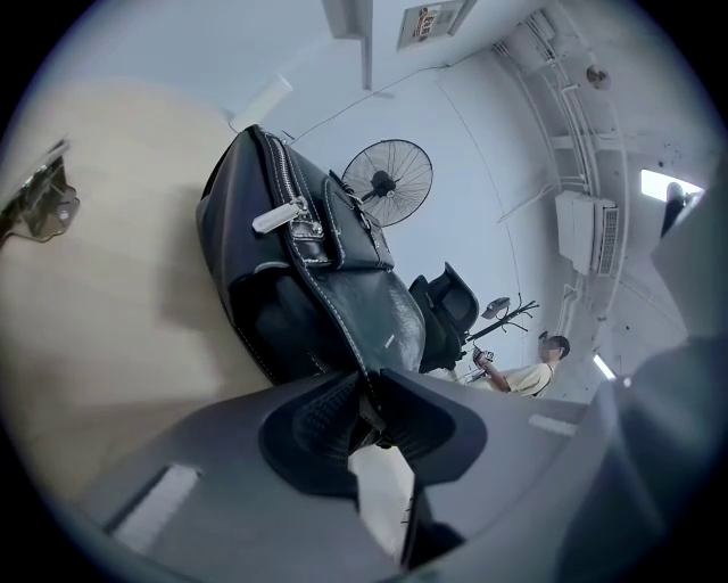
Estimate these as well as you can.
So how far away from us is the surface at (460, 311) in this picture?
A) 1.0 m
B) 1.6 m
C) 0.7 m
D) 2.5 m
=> C)
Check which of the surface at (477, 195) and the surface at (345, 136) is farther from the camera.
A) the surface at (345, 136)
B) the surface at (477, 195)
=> B)
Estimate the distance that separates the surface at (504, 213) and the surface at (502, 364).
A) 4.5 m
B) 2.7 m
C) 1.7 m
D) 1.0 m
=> B)
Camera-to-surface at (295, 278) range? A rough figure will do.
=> 0.1 m.
